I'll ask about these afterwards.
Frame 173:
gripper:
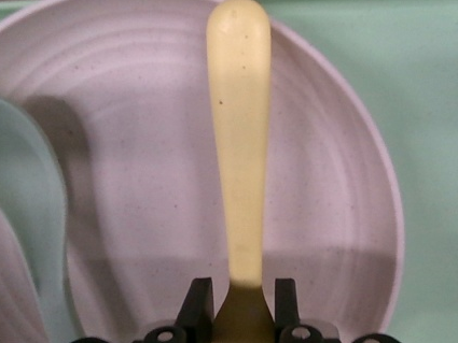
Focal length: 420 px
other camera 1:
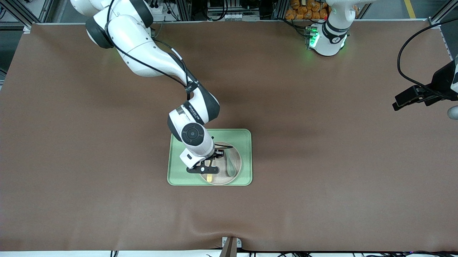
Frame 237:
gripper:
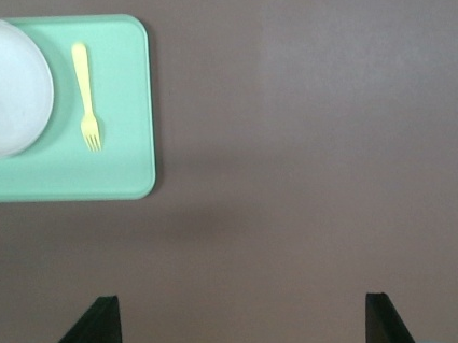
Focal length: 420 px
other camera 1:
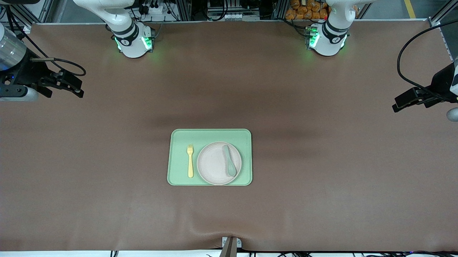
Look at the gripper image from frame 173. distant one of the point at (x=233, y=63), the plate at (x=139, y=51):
The plate at (x=139, y=51).
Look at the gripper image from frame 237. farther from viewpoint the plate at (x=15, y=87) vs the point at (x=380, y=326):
The plate at (x=15, y=87).
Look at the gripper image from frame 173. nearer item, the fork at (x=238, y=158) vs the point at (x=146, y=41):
The fork at (x=238, y=158).
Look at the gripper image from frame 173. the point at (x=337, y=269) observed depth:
0.18 m.
